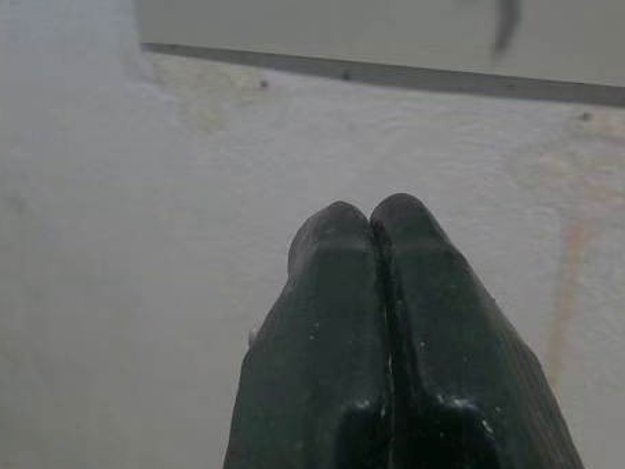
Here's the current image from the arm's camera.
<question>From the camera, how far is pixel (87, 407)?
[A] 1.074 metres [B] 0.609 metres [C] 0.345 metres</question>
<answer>[B] 0.609 metres</answer>
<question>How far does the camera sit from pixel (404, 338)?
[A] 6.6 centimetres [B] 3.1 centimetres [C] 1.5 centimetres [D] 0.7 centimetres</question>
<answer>[A] 6.6 centimetres</answer>
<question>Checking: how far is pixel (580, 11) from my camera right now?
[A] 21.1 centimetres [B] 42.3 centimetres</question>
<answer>[A] 21.1 centimetres</answer>
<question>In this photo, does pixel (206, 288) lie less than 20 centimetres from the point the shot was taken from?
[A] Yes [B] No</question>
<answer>[B] No</answer>
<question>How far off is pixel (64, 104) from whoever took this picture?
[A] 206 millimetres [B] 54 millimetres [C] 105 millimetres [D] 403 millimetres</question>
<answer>[D] 403 millimetres</answer>
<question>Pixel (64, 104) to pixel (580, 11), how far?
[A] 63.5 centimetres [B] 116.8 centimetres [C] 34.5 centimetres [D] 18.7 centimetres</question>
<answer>[C] 34.5 centimetres</answer>
